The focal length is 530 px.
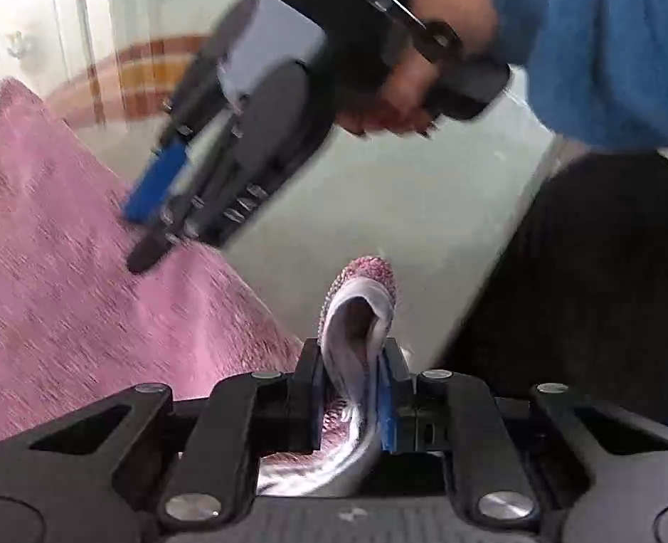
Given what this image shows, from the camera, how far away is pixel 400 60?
24.4 cm

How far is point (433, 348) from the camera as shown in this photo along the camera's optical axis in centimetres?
28.3

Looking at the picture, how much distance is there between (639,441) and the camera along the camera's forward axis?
0.241 ft

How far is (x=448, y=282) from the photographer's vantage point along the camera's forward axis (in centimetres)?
31.3

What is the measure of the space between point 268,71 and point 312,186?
12.3 centimetres

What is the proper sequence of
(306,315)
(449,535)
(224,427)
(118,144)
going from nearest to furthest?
(449,535), (224,427), (306,315), (118,144)

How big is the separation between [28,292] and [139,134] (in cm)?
16.2

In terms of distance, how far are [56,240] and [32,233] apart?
0.020 metres

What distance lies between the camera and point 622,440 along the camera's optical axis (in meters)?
0.076

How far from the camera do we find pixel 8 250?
0.285m

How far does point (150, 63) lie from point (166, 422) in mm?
445

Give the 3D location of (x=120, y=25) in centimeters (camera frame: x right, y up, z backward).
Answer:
(-23.6, 26.1, -49.9)

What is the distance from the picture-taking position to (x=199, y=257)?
0.287 m

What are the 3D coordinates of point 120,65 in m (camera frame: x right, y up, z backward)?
(-0.204, 0.190, -0.444)

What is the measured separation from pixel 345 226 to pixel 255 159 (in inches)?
4.31

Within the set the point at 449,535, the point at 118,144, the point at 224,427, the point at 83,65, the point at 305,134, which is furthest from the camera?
the point at 83,65

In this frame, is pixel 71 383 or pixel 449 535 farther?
pixel 71 383

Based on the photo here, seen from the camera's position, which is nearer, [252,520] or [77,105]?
[252,520]

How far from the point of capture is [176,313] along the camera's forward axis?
27.4cm

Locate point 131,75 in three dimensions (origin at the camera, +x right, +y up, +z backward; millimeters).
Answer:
(-186, 175, -435)

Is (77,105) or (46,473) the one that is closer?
(46,473)

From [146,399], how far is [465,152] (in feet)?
1.164

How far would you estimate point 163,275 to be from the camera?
28.5cm
